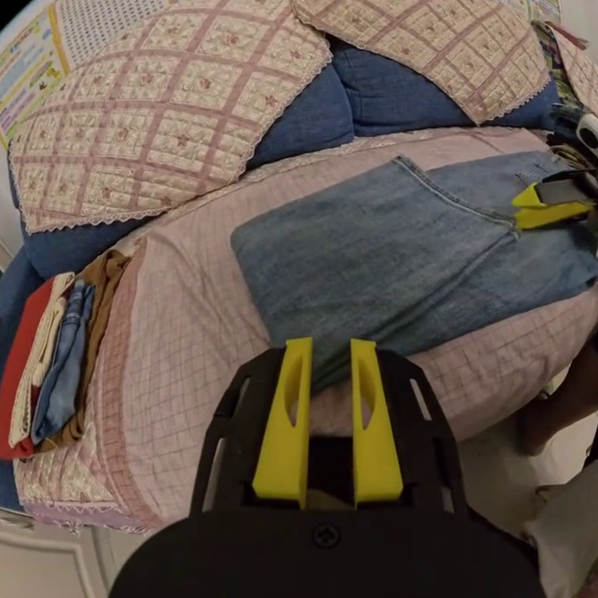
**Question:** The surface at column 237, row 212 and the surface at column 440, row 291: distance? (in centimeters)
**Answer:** around 51.7 cm

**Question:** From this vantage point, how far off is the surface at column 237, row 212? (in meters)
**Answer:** around 0.628 m

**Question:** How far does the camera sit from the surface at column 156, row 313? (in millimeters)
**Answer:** around 468 mm

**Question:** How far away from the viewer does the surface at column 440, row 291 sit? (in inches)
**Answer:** around 12.2 in

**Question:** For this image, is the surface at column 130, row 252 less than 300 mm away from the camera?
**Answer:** no

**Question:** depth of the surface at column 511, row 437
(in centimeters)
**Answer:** around 67.5 cm

